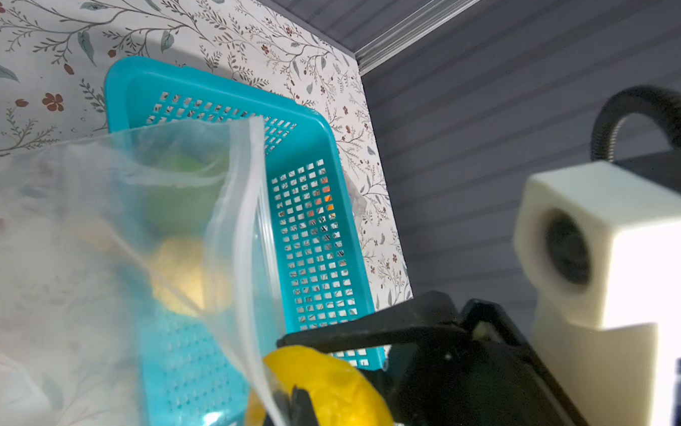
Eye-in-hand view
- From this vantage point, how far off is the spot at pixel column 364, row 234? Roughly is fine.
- ~25 in
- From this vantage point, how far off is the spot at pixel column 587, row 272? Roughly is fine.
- ~4 in
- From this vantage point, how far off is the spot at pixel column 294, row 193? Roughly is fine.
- ~17 in
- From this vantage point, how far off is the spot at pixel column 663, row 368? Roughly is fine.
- ~4 in
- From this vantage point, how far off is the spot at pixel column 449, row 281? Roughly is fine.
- ~29 in
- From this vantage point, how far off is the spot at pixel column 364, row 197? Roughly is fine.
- ~26 in
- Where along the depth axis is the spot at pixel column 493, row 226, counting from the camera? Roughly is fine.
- ~28 in
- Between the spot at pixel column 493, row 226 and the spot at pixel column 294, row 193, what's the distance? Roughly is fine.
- ~17 in
